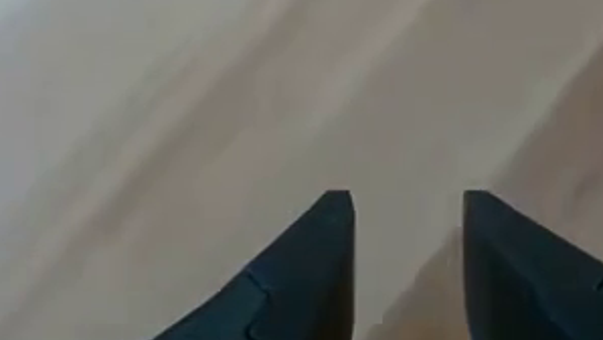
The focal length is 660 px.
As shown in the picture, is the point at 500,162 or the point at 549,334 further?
the point at 500,162

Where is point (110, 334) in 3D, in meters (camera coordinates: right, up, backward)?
(-0.045, -0.038, -0.162)

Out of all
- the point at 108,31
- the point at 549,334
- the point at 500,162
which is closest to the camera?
the point at 549,334

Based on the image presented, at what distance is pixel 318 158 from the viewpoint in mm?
168

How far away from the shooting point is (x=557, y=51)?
0.169m

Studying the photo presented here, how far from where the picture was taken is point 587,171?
0.159m

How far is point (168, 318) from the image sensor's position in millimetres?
161

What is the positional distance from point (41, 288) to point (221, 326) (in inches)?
4.63

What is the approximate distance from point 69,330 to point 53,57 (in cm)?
7.4

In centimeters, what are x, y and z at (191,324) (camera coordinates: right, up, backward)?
(-1.0, -1.5, -6.5)

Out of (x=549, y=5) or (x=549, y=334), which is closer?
(x=549, y=334)

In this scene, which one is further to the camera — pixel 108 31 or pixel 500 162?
pixel 108 31

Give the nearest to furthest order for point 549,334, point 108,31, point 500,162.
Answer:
point 549,334, point 500,162, point 108,31

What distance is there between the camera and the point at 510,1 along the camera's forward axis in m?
0.175

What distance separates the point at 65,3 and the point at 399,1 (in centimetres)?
9.6

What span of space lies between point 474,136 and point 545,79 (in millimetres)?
25

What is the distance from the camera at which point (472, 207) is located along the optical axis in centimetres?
9.8

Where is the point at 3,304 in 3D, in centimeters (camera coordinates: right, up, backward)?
(-7.1, -3.2, -16.7)

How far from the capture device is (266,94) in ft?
0.575

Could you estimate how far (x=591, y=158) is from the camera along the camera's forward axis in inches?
6.30

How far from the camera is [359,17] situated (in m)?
0.178

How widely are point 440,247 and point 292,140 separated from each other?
4.6cm

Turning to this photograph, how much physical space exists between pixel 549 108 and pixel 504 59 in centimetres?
1.8
